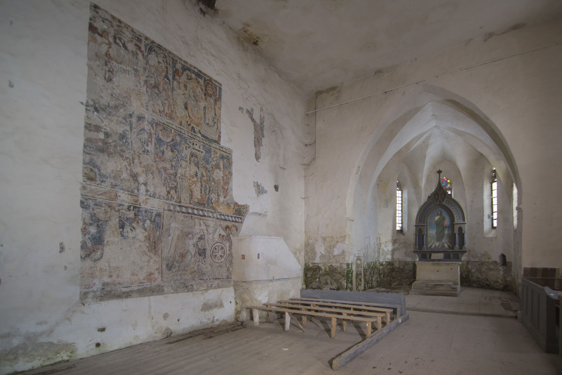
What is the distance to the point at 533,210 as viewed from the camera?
22.0 ft

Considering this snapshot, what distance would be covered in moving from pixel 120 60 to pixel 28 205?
2.30 meters

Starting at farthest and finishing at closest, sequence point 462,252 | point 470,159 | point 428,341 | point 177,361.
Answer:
point 470,159
point 462,252
point 428,341
point 177,361

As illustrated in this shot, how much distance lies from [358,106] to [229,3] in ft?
13.8

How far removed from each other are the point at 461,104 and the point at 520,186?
326 centimetres

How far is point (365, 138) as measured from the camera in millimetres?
9164

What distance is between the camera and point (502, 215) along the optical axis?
45.2 feet

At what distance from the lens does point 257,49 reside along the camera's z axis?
8211 mm

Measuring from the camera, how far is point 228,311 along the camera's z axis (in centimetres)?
630

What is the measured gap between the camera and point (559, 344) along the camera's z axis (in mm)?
3787

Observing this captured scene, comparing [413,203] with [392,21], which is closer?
[392,21]

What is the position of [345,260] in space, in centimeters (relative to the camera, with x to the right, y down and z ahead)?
(160, 182, 901)

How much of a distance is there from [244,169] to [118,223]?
3115 millimetres

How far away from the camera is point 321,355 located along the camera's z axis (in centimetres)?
429

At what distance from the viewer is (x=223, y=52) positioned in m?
7.16

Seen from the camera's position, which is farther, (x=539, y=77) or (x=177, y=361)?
(x=539, y=77)

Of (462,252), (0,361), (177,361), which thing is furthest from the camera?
(462,252)

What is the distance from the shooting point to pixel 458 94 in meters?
7.90

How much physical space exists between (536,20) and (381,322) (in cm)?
655

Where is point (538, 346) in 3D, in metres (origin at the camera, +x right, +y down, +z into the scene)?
(3.41, 2.10, 4.79)

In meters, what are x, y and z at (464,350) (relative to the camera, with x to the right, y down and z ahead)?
(2.31, 2.06, 4.56)

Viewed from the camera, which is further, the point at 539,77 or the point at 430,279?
the point at 430,279

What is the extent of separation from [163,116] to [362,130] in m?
5.36
